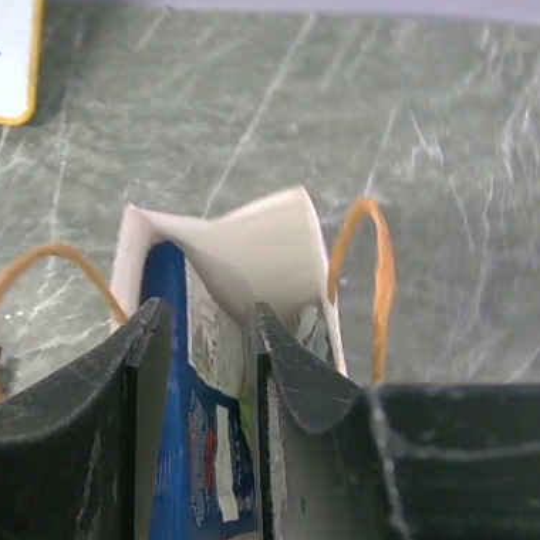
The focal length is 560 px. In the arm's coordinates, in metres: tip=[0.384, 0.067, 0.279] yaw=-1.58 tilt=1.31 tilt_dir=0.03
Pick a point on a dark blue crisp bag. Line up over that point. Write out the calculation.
Dark blue crisp bag: pixel (205, 395)
Going straight down, the gripper lands at: (281, 423)
Gap right in the image ≈ -0.027 m
Gap up in the image ≈ -0.003 m
Image right, in the arm's axes = (cos(yaw), sin(yaw)) = (cos(-1.58), sin(-1.58)) = (-0.009, -1.000)
Image up, in the arm's axes = (-sin(yaw), cos(yaw)) = (1.000, -0.009)
Move = gap right · image right + gap up · image up = -0.027 · (-0.009, -1.000) + (-0.003) · (1.000, -0.009) = (-0.003, 0.027) m
New position = tip + move = (0.384, 0.067) + (-0.003, 0.027) = (0.381, 0.094) m
Length of the move = √((-0.003)² + 0.027²) = 0.027 m
Lined up to begin with (within 0.02 m)? 0.027 ≥ 0.02, so no
